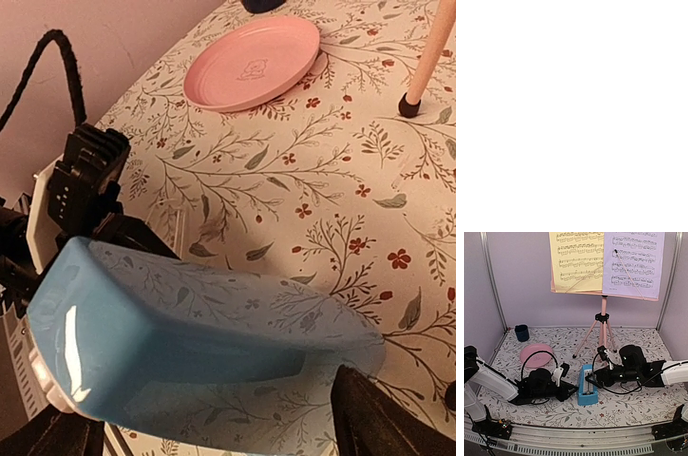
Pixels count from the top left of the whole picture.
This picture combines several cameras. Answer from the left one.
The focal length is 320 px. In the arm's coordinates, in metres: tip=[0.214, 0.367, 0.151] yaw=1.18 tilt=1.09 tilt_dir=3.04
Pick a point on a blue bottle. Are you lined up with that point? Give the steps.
Blue bottle: at (195, 332)
Spot straight below the gripper: (317, 396)
Gap right in the image: about 0.018 m, after correcting for the viewing angle (in raw pixels, the point is left of the landing spot)
Gap up in the image: about 0.009 m
Image right, in the arm's axes = (cos(yaw), sin(yaw)) = (cos(1.18), sin(1.18)) = (0.381, 0.925)
Image up, in the arm's axes = (-sin(yaw), cos(yaw)) = (-0.925, 0.381)
Move = gap right * image right + gap up * image up = 0.018 * (0.381, 0.925) + 0.009 * (-0.925, 0.381) = (-0.001, 0.020) m
Target = tip + move = (0.214, 0.367) + (-0.001, 0.020) = (0.213, 0.387) m
Distance to move = sqrt((-0.001)^2 + 0.020^2) = 0.02002 m
Lined up (within 0.02 m)? 0.02002 >= 0.02, so no
